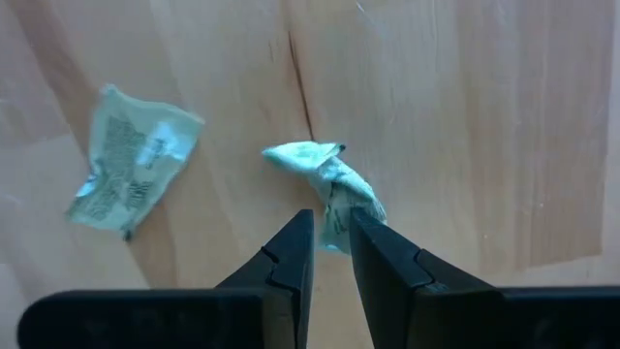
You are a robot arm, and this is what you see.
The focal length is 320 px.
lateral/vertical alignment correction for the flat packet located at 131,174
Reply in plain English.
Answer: Before approaching the flat packet located at 131,174, the arm must first move 73mm left and 16mm up.
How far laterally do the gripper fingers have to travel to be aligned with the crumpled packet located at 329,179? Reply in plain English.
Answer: In the left-right direction, the crumpled packet located at 329,179 is displaced from the claw by 3mm left.
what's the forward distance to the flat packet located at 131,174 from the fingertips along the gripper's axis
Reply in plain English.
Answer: The axial distance from the jaws to the flat packet located at 131,174 is 7mm.
